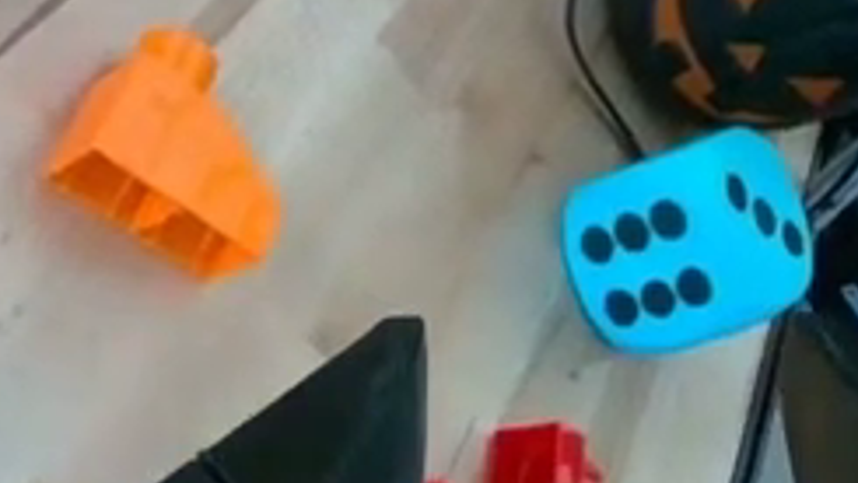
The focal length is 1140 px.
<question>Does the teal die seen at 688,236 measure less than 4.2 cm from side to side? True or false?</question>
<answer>false</answer>
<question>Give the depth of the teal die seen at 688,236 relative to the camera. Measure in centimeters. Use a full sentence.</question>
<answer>In camera coordinates, the teal die seen at 688,236 has a depth of 46.2 cm.</answer>
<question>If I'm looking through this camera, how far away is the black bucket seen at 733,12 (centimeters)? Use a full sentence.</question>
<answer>Seen from the camera, the black bucket seen at 733,12 lies at a depth of 52.3 cm.</answer>
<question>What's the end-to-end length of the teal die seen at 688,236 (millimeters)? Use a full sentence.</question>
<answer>In the real world, the longest dimension of the teal die seen at 688,236 is about 111 mm.</answer>
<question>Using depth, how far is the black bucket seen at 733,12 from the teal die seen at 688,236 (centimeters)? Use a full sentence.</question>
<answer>Measured point to point, the black bucket seen at 733,12 and the teal die seen at 688,236 are 12.1 cm apart.</answer>
